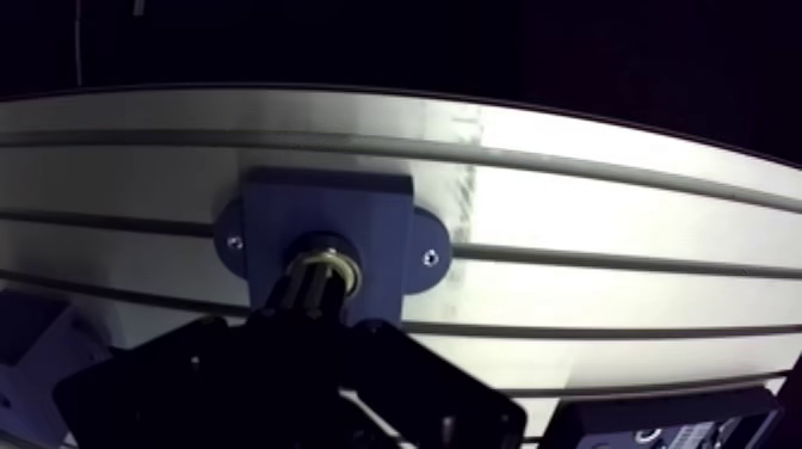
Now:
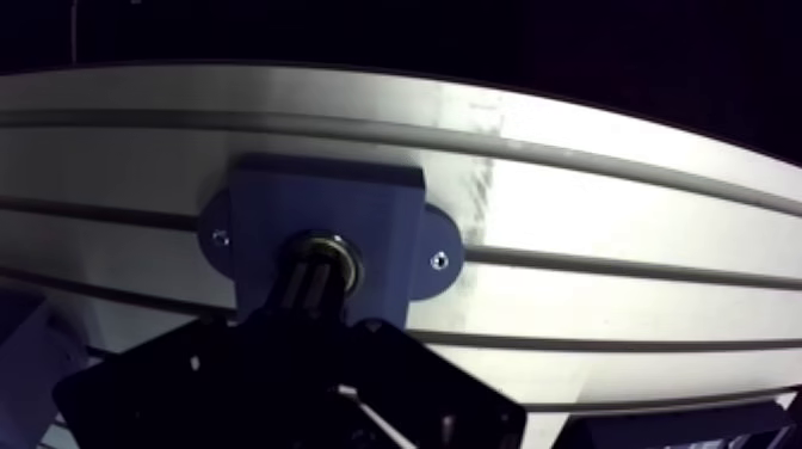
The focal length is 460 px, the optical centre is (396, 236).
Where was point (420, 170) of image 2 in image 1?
[409, 177]
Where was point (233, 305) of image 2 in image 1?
[247, 303]
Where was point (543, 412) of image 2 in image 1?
[534, 397]
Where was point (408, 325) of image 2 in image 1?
[403, 316]
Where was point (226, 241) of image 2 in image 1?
[239, 246]
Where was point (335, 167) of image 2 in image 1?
[333, 178]
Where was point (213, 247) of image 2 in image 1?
[228, 252]
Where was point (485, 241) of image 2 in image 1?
[471, 239]
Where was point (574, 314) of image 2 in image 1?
[558, 304]
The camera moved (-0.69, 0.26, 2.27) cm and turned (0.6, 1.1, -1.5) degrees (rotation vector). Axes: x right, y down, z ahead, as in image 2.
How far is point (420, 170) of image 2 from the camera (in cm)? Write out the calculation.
Same point in image 1: (409, 177)
Lens distortion: small
Corrected for the turn = (409, 177) rotated by (-0.6, -1.1, 1.5) degrees = (402, 182)
Disparity in x = 402 - 420 = -18 px
Pixels from centre = 402 - 396 = 6 px
Depth = (focal length · move right - pixels from centre · move ahead) / disparity = (460 · (-0.69) - 6 · 2.27) / (-18) = (-317.4 - 13.62) / (-18) = -331.02 / (-18) = 18.4 cm
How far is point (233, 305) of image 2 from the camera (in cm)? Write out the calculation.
Same point in image 1: (247, 303)
Lens distortion: too large to triangulate
Depth by eye ≈ 22.1 cm
